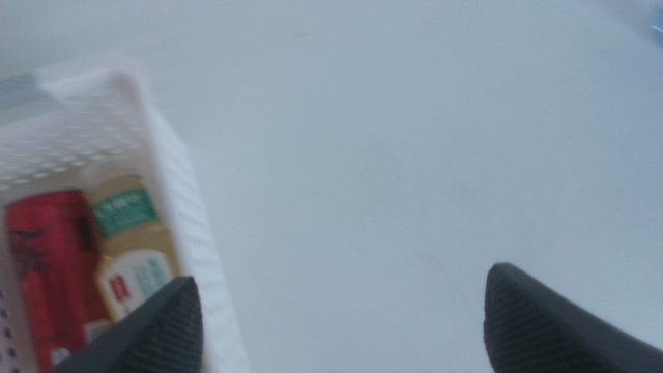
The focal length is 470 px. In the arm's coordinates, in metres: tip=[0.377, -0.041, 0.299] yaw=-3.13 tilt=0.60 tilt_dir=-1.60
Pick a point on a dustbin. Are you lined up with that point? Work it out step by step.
Dustbin: at (177, 207)
Where the gripper would land if lowered vertically: (334, 295)
Gap right in the picture ≈ -0.097 m
Gap up in the picture ≈ 0.058 m
Picture right, in the arm's axes = (cos(yaw), sin(yaw)) = (cos(-3.13), sin(-3.13)) = (-1.000, -0.012)
Picture up, in the arm's axes = (-sin(yaw), cos(yaw)) = (0.012, -1.000)
Move = gap right × picture right + gap up × picture up = -0.097 × (-1.000, -0.012) + 0.058 × (0.012, -1.000) = (0.098, -0.057) m
Goal = tip + move = (0.377, -0.041) + (0.098, -0.057) = (0.475, -0.098) m
Distance to move = √(0.098² + (-0.057)²) = 0.113 m
Lined up (within 0.02 m)? 0.113 ≥ 0.02, so no
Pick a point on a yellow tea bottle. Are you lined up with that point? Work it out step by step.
Yellow tea bottle: at (131, 249)
Where the gripper would land if lowered vertically: (334, 295)
Gap right in the picture ≈ -0.133 m
Gap up in the picture ≈ 0.036 m
Picture right, in the arm's axes = (cos(yaw), sin(yaw)) = (cos(-3.13), sin(-3.13)) = (-1.000, -0.012)
Picture up, in the arm's axes = (-sin(yaw), cos(yaw)) = (0.012, -1.000)
Move = gap right × picture right + gap up × picture up = -0.133 × (-1.000, -0.012) + 0.036 × (0.012, -1.000) = (0.133, -0.034) m
Goal = tip + move = (0.377, -0.041) + (0.133, -0.034) = (0.510, -0.075) m
Distance to move = √(0.133² + (-0.034)²) = 0.137 m
Lined up (within 0.02 m)? 0.137 ≥ 0.02, so no
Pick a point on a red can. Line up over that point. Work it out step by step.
Red can: at (47, 258)
Where the gripper would land if lowered vertically: (334, 295)
Gap right in the picture ≈ -0.191 m
Gap up in the picture ≈ 0.032 m
Picture right, in the arm's axes = (cos(yaw), sin(yaw)) = (cos(-3.13), sin(-3.13)) = (-1.000, -0.012)
Picture up, in the arm's axes = (-sin(yaw), cos(yaw)) = (0.012, -1.000)
Move = gap right × picture right + gap up × picture up = -0.191 × (-1.000, -0.012) + 0.032 × (0.012, -1.000) = (0.191, -0.030) m
Goal = tip + move = (0.377, -0.041) + (0.191, -0.030) = (0.568, -0.071) m
Distance to move = √(0.191² + (-0.030)²) = 0.193 m
Lined up before moving (within 0.02 m)? 0.193 ≥ 0.02, so no
